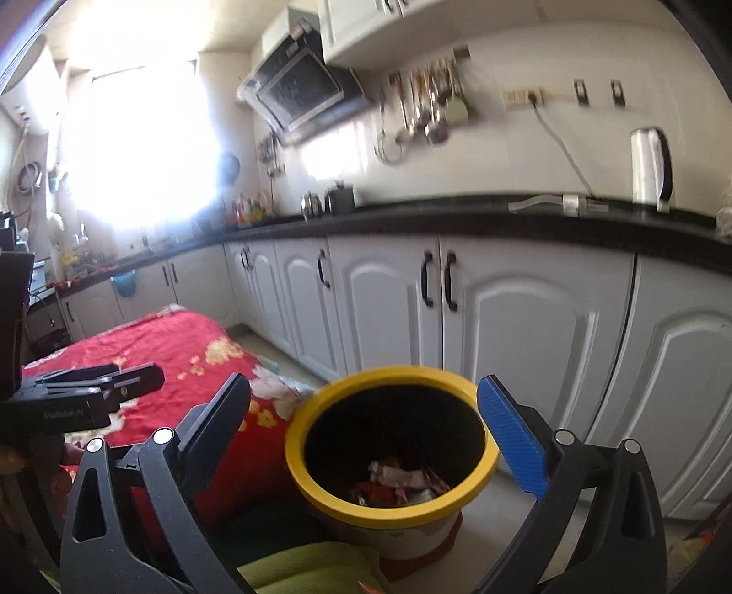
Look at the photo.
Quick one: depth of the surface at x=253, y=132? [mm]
2163 mm

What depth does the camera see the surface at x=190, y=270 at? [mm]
1594 mm

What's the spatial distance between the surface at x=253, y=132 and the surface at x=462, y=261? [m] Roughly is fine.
2.54 m

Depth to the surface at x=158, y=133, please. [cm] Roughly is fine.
159 cm

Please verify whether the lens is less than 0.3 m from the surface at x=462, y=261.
No

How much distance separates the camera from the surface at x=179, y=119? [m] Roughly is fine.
1.68 m

